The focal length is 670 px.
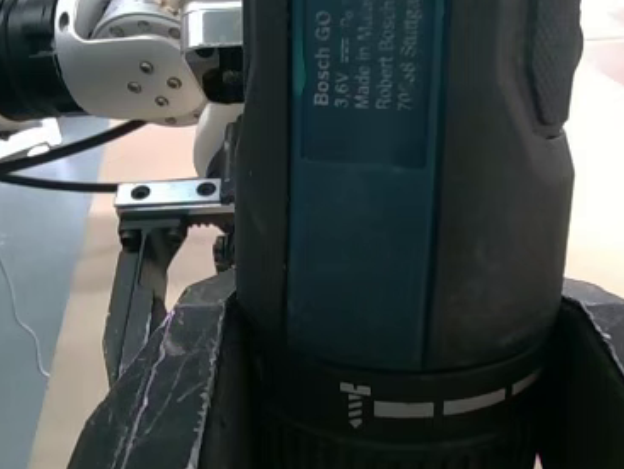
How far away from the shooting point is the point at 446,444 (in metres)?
0.072

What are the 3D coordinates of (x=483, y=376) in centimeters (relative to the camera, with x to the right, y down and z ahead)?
(1.8, 1.5, 7.0)

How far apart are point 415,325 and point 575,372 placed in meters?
0.021

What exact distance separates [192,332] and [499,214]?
3.4cm

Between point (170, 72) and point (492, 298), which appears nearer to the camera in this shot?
point (492, 298)

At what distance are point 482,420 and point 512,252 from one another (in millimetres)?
20

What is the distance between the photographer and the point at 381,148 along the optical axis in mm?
63

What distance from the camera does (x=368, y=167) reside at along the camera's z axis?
0.064m

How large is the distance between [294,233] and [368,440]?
0.080ft

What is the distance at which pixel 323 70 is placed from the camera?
6.3cm

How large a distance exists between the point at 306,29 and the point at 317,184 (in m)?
0.015

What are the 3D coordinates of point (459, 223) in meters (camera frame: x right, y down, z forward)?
(0.014, -0.001, 0.064)

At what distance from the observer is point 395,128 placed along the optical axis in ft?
0.204

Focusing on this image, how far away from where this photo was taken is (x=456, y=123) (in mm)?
61

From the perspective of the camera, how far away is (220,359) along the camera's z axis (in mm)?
68

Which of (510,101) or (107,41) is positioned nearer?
(510,101)

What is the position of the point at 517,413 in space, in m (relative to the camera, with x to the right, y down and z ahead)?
(0.024, 0.020, 0.075)

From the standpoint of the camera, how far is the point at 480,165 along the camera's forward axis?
0.205ft

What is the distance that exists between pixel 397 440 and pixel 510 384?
1.4 centimetres

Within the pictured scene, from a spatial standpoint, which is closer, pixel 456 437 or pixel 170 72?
pixel 456 437

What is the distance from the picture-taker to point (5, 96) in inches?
10.84
